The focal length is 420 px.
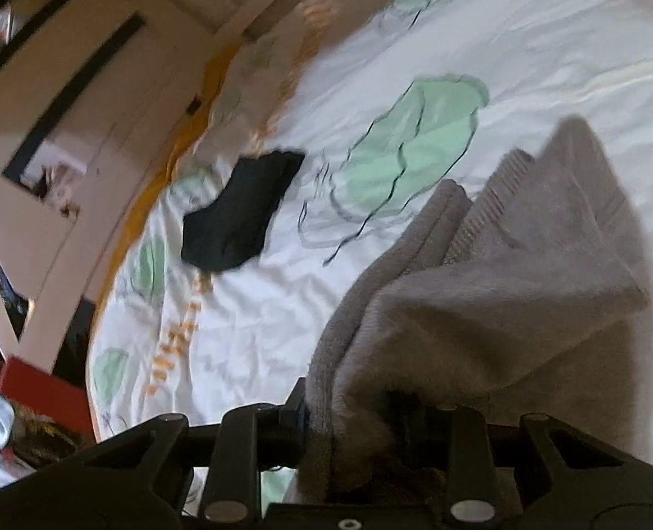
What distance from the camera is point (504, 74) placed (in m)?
0.401

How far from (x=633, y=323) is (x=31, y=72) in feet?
4.626

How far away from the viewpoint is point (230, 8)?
1225mm

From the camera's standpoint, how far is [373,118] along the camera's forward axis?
59.1cm

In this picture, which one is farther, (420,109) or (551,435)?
(420,109)

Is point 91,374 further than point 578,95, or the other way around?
point 91,374

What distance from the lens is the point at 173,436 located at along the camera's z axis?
80 mm

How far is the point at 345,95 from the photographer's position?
656mm

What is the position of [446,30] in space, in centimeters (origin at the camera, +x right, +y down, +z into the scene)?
(17.1, -35.1, 53.2)

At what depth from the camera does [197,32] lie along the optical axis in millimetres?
1290

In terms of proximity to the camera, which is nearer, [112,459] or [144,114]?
[112,459]

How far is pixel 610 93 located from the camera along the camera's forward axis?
274 mm

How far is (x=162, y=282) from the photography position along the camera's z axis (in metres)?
0.807

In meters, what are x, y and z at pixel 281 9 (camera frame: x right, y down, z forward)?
(-0.157, -0.823, 1.163)

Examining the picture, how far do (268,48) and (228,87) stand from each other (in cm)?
16.9

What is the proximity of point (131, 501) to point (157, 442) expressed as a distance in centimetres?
2.3

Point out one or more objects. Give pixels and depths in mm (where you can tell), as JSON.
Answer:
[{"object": "sweater", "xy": [516, 284]}, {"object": "red box", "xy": [44, 391], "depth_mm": 878}, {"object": "black garment", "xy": [235, 211], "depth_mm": 659}]

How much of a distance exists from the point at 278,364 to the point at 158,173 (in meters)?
0.919
